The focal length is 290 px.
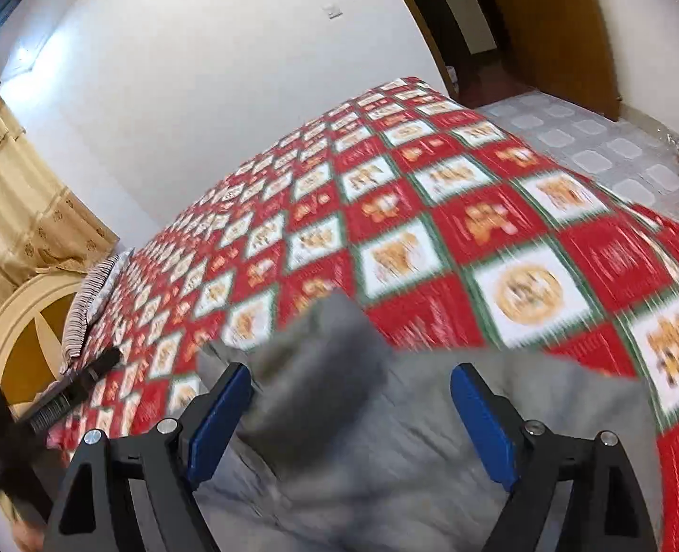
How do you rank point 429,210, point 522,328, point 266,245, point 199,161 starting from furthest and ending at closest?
1. point 199,161
2. point 266,245
3. point 429,210
4. point 522,328

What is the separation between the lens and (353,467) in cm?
15.7

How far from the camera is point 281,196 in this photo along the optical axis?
21.81 inches

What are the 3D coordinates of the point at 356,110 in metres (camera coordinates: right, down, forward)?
(0.044, -0.465, 0.727)

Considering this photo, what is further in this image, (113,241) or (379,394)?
(113,241)

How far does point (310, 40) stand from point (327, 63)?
197 millimetres

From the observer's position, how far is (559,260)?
184 millimetres

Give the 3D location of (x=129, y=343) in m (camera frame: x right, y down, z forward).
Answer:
(-0.508, 0.157, 0.556)

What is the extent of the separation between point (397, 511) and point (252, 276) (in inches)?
13.86

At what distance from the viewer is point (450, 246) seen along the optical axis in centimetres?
25.3

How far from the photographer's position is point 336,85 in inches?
62.01

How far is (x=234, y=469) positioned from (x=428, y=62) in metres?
2.113

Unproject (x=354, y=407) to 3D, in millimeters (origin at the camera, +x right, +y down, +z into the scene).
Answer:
(10, 89, 184)

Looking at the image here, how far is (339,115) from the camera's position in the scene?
2.558 ft

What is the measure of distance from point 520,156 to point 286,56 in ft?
5.736

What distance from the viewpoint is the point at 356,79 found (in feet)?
5.097

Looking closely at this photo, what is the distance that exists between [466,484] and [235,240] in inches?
20.78

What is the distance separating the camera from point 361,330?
201 millimetres

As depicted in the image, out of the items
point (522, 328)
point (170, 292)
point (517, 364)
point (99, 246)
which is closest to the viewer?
point (517, 364)

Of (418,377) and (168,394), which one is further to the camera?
(168,394)

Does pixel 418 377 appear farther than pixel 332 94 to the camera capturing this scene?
No

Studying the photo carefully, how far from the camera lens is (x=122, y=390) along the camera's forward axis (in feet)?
1.436

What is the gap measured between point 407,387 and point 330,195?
33.6 cm
